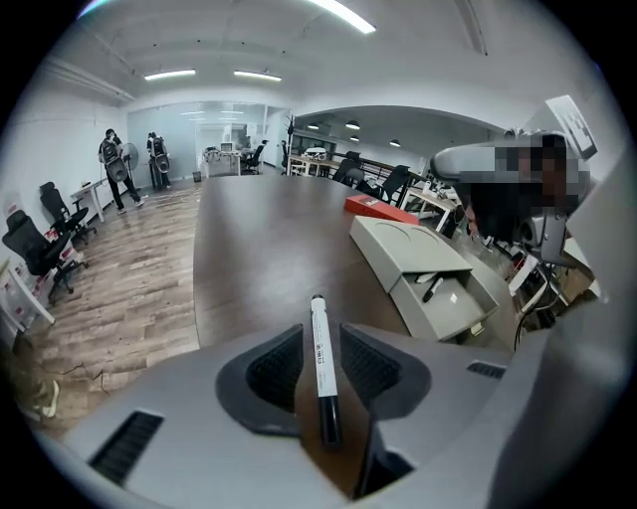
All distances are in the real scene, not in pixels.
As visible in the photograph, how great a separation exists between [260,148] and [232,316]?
4702mm

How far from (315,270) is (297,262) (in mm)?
32

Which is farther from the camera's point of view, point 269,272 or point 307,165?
point 307,165

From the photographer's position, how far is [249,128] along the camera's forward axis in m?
3.323

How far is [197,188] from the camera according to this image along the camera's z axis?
257.3 cm

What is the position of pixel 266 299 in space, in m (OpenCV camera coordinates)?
(-0.064, 0.056, 0.175)

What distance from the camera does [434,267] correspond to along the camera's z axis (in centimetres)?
21.3

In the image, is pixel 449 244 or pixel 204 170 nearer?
pixel 449 244

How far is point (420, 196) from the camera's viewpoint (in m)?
1.858

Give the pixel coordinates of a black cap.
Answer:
(328, 422)

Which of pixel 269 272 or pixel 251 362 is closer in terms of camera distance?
pixel 251 362

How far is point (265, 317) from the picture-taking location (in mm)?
156

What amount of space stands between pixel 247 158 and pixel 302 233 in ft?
15.521

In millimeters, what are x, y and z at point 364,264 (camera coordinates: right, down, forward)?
(85, 20, 266)

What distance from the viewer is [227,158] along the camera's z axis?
3.109 m

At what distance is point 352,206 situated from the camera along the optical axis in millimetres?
479

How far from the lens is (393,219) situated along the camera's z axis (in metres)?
0.418

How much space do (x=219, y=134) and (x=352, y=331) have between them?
507.2 cm
